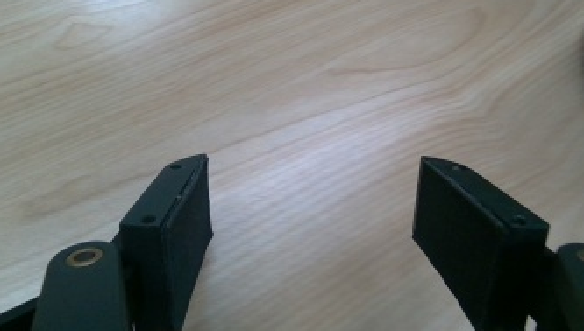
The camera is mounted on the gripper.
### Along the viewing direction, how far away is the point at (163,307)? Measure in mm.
70

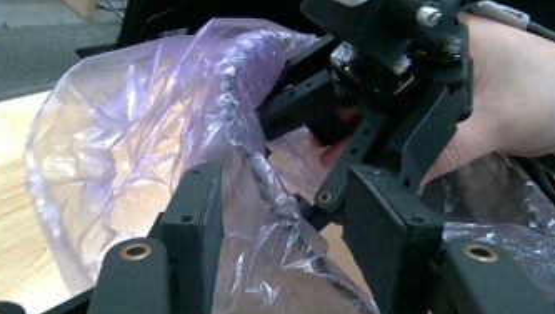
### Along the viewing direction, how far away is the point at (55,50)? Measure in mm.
1529

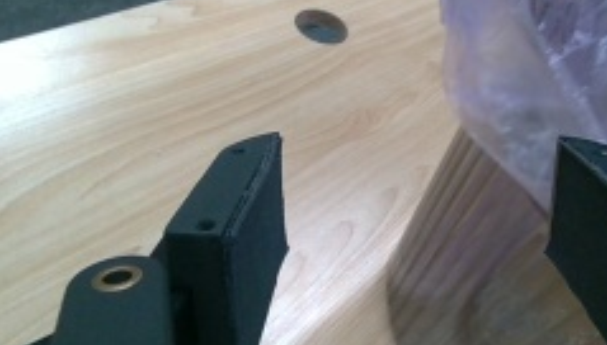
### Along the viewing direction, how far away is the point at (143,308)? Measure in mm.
65

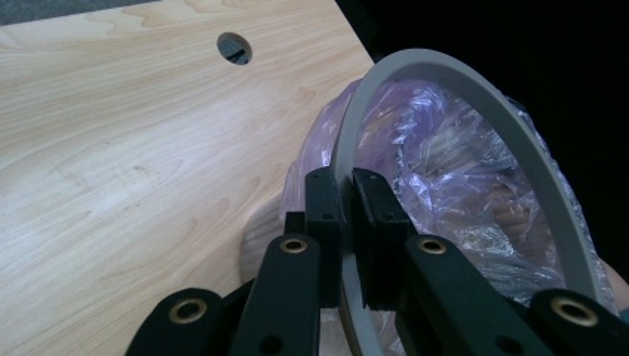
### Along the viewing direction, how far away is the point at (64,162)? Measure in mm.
295

